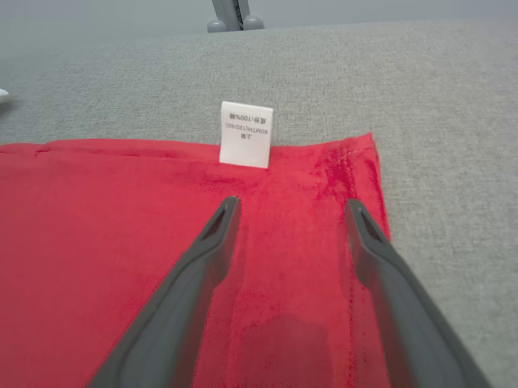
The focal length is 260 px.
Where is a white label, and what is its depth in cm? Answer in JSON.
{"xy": [245, 119], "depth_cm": 12.7}
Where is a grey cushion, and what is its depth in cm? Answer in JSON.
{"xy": [497, 105], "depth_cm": 16.3}
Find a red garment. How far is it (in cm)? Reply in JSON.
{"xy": [82, 212], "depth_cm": 13.4}
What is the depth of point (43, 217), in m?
0.13
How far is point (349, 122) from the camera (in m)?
0.16
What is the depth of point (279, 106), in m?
0.17
